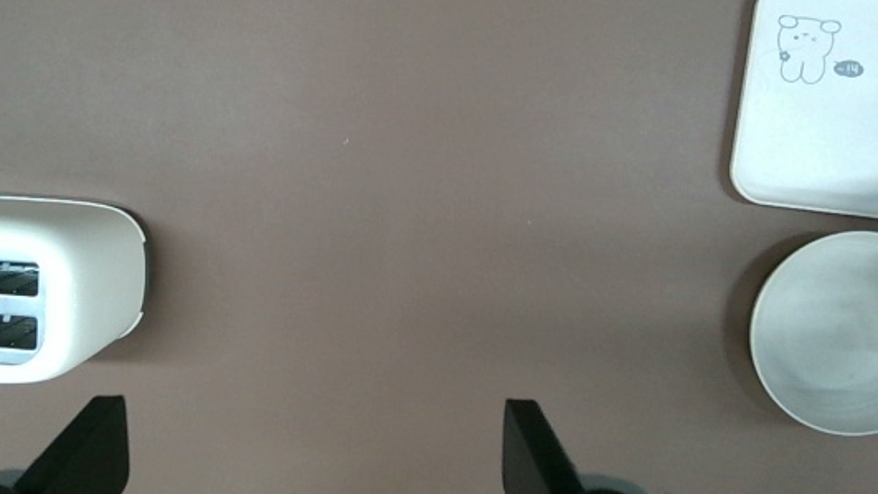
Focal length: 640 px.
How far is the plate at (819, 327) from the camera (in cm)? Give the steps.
Actual span ~ 18.3 cm
Opposite edges: (813, 242), (813, 428)
Span in pixels = 428 - 242 = 186 px
Distance = focal length * actual span / span in pixels = 640 * 18.3 / 186 = 63.0 cm
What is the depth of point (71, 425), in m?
0.13
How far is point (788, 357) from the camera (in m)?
0.63
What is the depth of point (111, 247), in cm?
55.4
